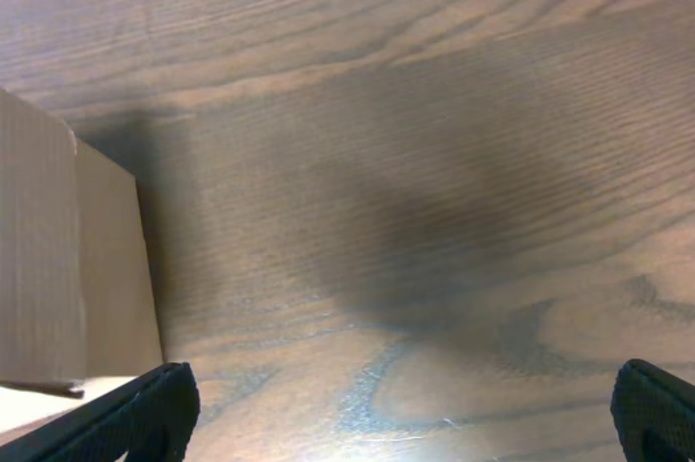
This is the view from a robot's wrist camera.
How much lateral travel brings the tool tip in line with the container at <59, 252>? Left: 156 mm
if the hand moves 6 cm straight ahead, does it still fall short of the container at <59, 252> Yes
